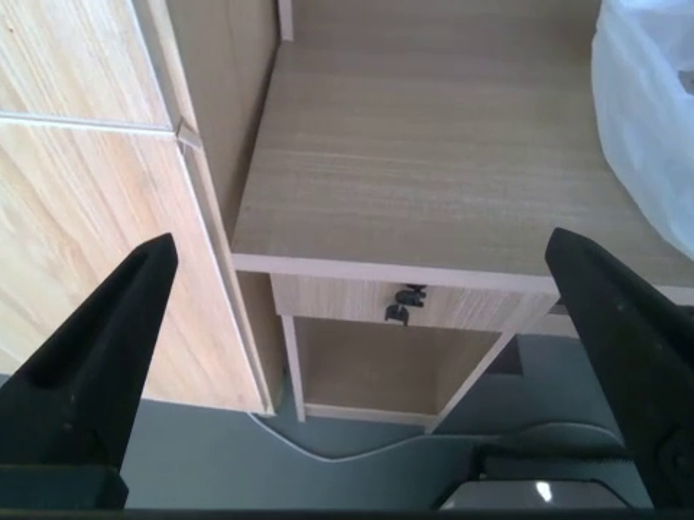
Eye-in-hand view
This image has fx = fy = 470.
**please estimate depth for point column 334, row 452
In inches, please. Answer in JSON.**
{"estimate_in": 40.4}

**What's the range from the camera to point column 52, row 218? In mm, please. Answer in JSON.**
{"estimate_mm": 457}

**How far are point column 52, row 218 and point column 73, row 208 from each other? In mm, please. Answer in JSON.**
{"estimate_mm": 36}

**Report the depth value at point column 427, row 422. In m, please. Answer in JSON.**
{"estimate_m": 1.019}

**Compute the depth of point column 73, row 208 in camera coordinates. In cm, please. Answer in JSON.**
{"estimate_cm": 44.0}

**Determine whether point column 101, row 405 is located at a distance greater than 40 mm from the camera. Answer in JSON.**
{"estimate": true}

